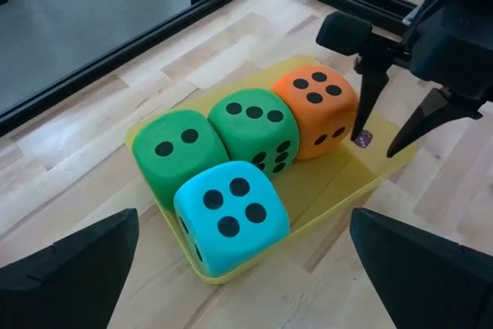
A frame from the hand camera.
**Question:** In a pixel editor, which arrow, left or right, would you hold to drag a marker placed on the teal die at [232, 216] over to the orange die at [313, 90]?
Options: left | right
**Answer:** right

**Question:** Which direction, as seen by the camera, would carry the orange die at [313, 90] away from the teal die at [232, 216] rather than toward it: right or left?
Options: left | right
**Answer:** right

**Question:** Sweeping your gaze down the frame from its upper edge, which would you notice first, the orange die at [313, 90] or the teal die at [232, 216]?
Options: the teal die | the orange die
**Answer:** the orange die

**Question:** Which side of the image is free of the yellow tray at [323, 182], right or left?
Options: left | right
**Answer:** left

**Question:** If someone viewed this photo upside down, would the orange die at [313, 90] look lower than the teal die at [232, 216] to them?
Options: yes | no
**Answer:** yes

